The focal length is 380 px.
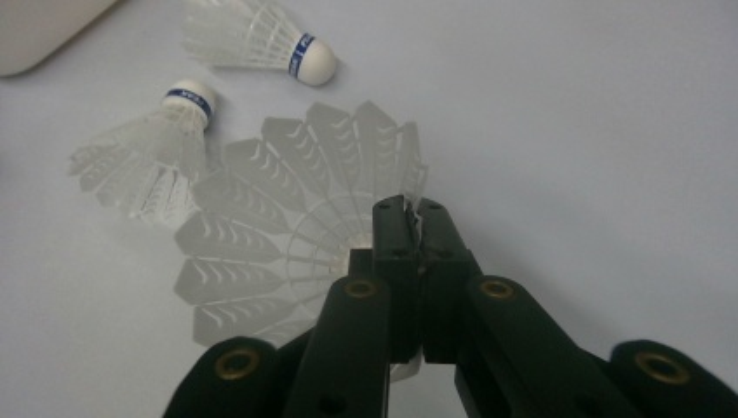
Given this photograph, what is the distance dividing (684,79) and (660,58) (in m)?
0.02

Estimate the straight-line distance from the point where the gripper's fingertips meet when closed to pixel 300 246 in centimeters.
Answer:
6.3

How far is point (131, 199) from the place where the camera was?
20.3 cm

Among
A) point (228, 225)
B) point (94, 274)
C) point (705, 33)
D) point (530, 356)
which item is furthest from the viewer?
point (705, 33)

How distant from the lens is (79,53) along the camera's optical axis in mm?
250

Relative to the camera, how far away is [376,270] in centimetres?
8.1

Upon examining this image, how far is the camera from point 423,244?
8.7 centimetres

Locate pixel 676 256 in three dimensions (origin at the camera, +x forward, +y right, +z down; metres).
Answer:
(0.191, 0.157, 0.025)

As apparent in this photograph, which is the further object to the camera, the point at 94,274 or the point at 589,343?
the point at 94,274

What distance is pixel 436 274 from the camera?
0.256 ft

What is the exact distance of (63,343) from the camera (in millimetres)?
188

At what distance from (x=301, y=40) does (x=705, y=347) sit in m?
0.26

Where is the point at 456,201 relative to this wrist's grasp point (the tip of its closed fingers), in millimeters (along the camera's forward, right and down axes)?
(93, 39, -11)

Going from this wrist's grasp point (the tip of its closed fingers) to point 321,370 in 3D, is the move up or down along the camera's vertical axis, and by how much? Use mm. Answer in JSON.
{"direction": "down", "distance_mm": 17}

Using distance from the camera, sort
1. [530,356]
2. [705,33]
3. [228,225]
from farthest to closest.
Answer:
[705,33] → [228,225] → [530,356]

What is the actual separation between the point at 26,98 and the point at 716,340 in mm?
409

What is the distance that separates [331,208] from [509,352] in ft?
0.39

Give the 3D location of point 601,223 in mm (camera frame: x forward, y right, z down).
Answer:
(198, 123, 8)

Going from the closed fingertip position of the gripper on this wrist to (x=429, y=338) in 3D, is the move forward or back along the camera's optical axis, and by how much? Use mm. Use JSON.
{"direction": "back", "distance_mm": 34}

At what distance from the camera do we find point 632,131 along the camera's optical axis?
215mm

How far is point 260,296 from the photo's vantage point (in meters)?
0.15

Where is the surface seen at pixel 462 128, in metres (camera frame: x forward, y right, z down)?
(0.221, 0.055, -0.047)

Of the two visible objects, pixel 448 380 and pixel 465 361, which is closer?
pixel 465 361

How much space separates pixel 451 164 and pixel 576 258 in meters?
0.08

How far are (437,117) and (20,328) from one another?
0.816 ft

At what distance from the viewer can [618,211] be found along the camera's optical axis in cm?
20.0

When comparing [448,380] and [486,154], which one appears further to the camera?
[486,154]
